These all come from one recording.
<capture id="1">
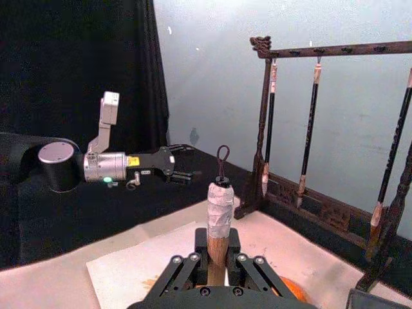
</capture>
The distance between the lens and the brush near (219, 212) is 130 millimetres.
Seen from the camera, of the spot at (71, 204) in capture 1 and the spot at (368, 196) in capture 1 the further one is the spot at (71, 204) in capture 1.
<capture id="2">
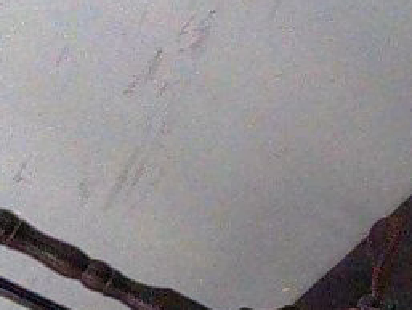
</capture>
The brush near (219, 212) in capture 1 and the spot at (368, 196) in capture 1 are 526 millimetres apart.
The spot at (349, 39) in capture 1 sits 491 millimetres from the camera.
